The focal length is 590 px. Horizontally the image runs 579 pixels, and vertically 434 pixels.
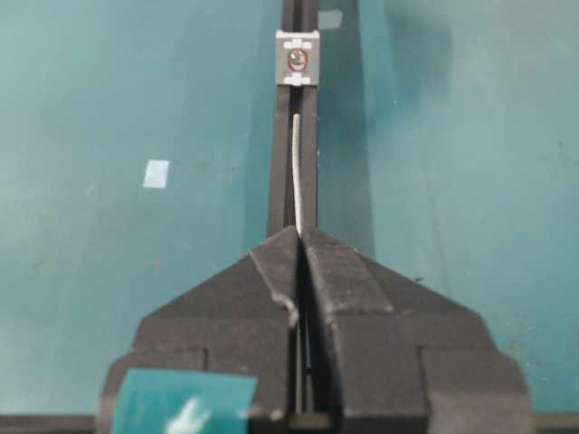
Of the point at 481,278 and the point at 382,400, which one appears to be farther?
the point at 481,278

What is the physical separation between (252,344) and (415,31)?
1.066 ft

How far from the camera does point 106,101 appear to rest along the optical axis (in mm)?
324

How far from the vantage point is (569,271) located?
256 mm

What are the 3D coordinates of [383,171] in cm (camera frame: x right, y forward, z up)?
(4.8, 29.2, 2.7)

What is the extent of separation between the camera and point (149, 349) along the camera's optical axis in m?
0.08

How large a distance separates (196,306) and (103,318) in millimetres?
170

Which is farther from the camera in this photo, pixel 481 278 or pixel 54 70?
pixel 54 70

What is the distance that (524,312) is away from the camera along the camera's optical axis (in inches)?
9.64

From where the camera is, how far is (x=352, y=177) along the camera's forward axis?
290mm

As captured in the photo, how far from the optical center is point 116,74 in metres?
0.34

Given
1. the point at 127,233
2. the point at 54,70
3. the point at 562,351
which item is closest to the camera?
the point at 562,351

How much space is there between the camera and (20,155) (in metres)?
0.30

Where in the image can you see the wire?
(296, 170)

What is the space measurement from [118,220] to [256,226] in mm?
65

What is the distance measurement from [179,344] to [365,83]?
278 mm

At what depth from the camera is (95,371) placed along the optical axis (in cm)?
23.1

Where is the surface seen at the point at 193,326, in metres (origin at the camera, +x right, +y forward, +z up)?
(-0.013, 0.082, -0.014)
